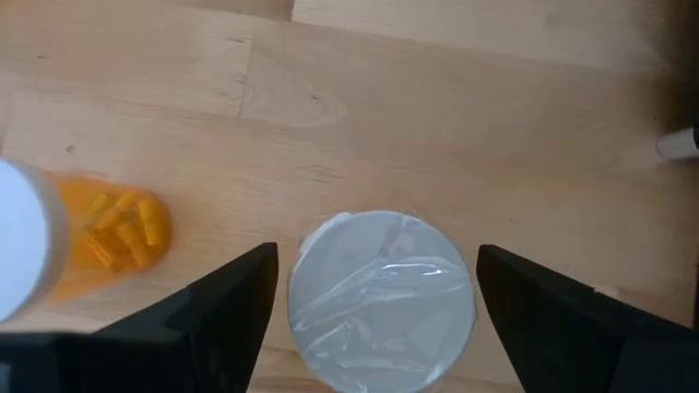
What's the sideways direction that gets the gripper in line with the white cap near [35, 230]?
Left.
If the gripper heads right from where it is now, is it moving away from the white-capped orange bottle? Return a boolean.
True
